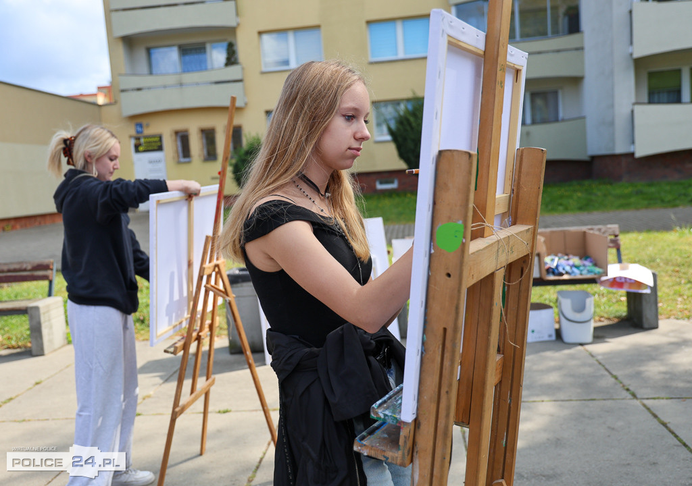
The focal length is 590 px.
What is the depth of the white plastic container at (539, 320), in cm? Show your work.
Endpoints: (541, 303), (541, 341)
Actual size ~ 34.0 cm
Apparent size = 341 - 303 = 38 px
Distance = focal length * actual size / apparent size = 590 * 34.0 / 38 = 527.9 cm
